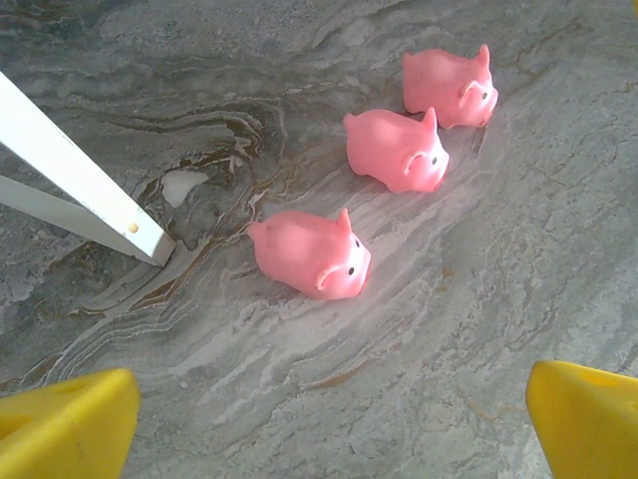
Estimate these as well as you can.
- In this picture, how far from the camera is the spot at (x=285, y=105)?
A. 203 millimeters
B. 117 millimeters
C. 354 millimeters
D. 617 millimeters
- A
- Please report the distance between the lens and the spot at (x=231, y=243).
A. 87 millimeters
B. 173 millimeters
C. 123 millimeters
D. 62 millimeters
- B
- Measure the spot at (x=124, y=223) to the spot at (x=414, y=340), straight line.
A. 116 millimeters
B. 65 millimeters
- A
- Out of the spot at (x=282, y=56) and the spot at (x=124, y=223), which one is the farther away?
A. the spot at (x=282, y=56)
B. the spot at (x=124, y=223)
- A
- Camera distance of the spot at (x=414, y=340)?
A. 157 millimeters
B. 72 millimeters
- A
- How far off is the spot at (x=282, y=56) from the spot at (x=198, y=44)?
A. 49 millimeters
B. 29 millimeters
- A
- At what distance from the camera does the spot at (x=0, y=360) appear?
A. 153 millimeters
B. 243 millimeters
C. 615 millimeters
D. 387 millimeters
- A
